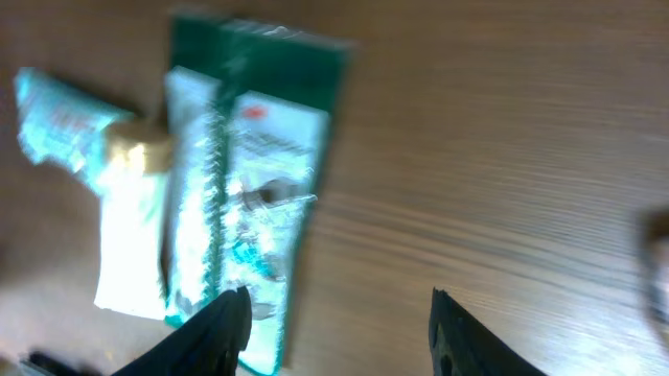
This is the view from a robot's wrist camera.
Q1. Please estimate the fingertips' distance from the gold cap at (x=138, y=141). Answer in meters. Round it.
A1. 0.22

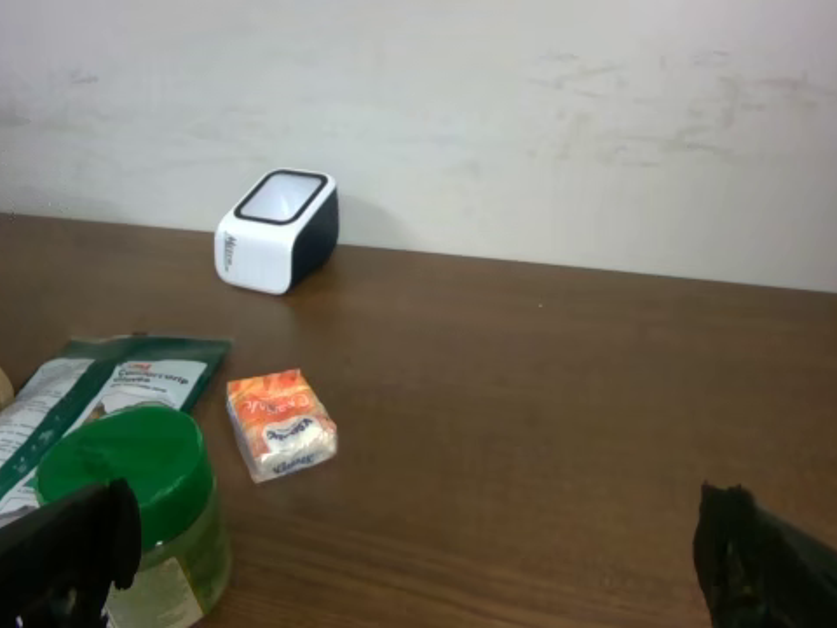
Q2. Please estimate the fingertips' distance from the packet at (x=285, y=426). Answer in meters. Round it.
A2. 0.25

